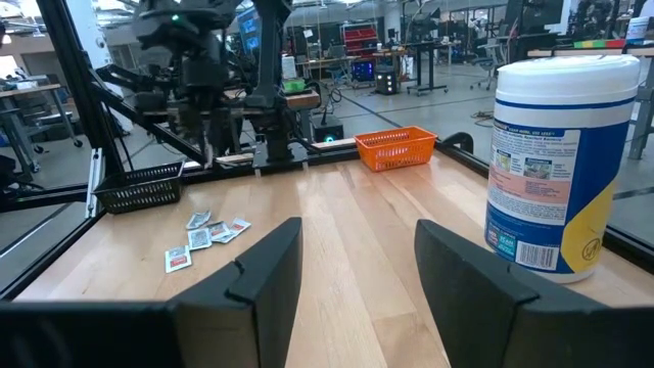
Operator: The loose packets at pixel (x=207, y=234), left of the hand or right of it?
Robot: left
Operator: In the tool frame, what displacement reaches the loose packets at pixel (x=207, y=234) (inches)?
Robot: left: 7.6, down: 7.6, forward: 13.8
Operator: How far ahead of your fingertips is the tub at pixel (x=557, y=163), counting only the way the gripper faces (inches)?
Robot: 7.2
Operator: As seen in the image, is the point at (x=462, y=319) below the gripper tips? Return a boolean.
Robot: true
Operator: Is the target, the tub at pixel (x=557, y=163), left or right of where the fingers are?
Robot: right
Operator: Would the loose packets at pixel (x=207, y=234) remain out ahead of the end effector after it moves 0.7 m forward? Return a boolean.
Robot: false
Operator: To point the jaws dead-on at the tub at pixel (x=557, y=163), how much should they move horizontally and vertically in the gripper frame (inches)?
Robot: right: 7.5, down: 1.1
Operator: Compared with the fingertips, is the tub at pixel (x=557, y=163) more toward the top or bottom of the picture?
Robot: top
